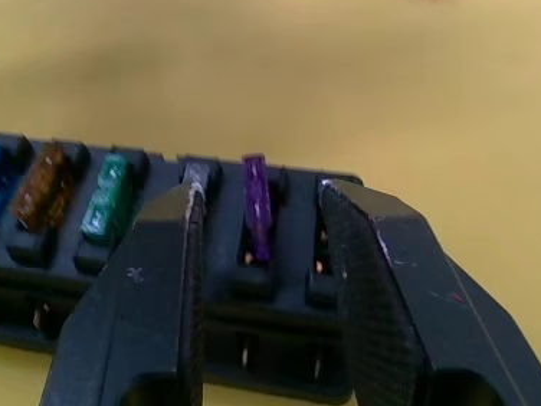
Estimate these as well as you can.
Who's farther from the camera here, point 518,363 or point 341,284? Answer in JSON.
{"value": "point 341,284"}
Which is closer: point 56,300, point 200,36? Answer in JSON.
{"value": "point 56,300"}
Estimate how far from the lens point 68,185 is. Measure in centimeters. Answer in JSON.
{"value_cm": 12.5}
